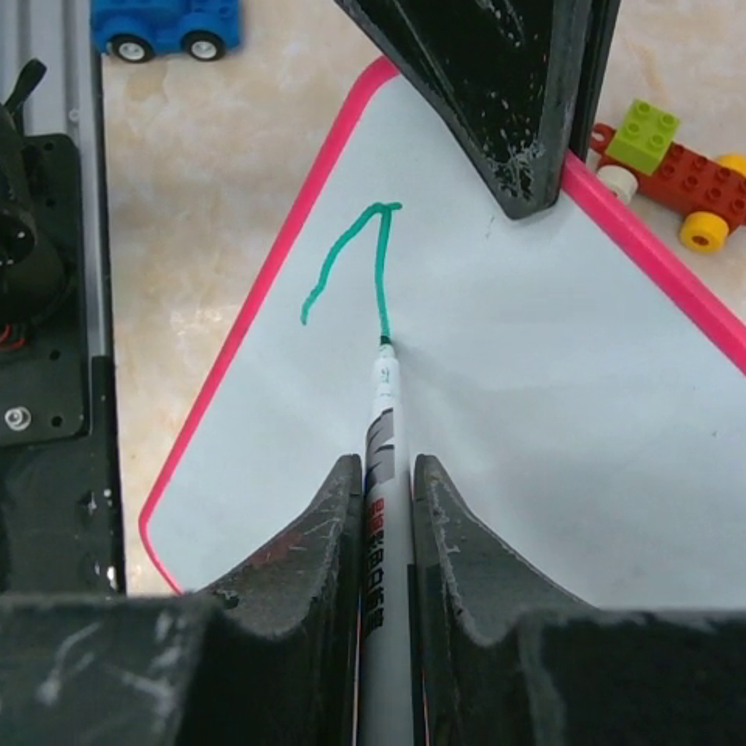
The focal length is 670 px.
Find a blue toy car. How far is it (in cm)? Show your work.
Location: (162, 34)
Opposite edges: (92, 31), (240, 31)
Span in the image = 240 - 92 = 148 px
True span ≈ 9.3 cm
Distance = focal length * true span / span in the image = 670 * 9.3 / 148 = 42.1 cm
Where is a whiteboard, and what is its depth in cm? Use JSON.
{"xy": [633, 442], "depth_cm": 15.5}
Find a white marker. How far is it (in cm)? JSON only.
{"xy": [390, 695], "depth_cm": 9.5}
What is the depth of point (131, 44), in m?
0.440
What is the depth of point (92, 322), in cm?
40.7
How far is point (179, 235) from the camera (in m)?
0.427
